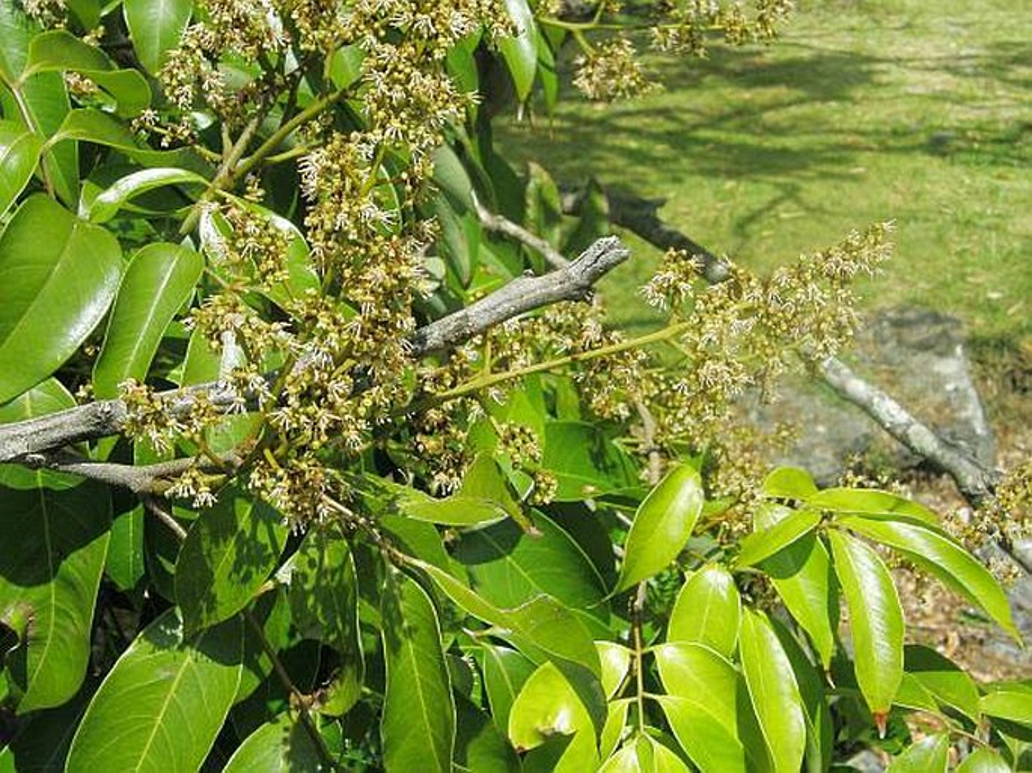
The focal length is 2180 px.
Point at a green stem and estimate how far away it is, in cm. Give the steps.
Position in the image: (553, 365)
Edges: (406, 410), (686, 326)
Span in the image = sqrt((686 - 406)^2 + (410 - 326)^2) = 292 px
Actual span ≈ 15.7 cm
Distance = focal length * actual span / span in the image = 2180 * 15.7 / 292 = 117.2 cm
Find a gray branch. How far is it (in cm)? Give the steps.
Position in the image: (829, 366)
Edges: (567, 198), (992, 493)
Span in the image = sqrt((992 - 567)^2 + (493 - 198)^2) = 517 px
Actual span ≈ 42.4 cm
Distance = focal length * actual span / span in the image = 2180 * 42.4 / 517 = 178.8 cm
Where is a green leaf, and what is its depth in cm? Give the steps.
Position in the image: (871, 620)
Edges: (854, 538), (888, 711)
Span in the image = sqrt((888 - 854)^2 + (711 - 538)^2) = 176 px
Actual span ≈ 9.7 cm
Distance = focal length * actual span / span in the image = 2180 * 9.7 / 176 = 120.1 cm
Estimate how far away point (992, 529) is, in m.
1.359
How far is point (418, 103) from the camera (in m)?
1.108
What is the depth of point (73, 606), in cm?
118.3
